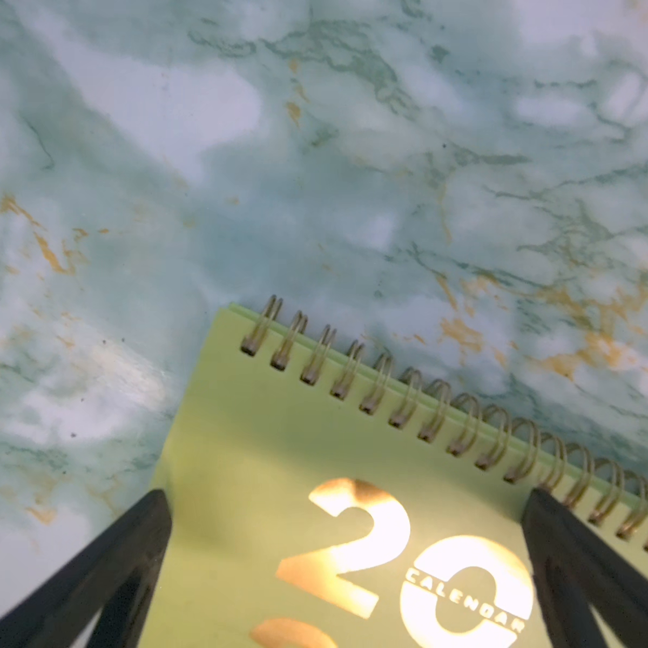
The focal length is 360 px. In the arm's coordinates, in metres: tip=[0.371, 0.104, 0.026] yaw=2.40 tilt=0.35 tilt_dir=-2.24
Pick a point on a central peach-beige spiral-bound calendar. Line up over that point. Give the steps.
Central peach-beige spiral-bound calendar: pixel (348, 484)
Spot straight below the gripper: (339, 493)
Error right in the image ≈ 0.002 m
Error up in the image ≈ 0.002 m
Image right, in the arm's axes = (cos(yaw), sin(yaw)) = (cos(2.40), sin(2.40)) = (-0.737, 0.675)
Image up, in the arm's axes = (-sin(yaw), cos(yaw)) = (-0.675, -0.737)
Move = error right * image right + error up * image up = 0.002 * (-0.737, 0.675) + 0.002 * (-0.675, -0.737) = (-0.003, 0.000) m
Target = tip + move = (0.371, 0.104) + (-0.003, 0.000) = (0.368, 0.104) m
Distance to move = sqrt((-0.003)^2 + 0.000^2) = 0.003 m
Lined up already (within 0.02 m)? 0.003 < 0.02, so yes
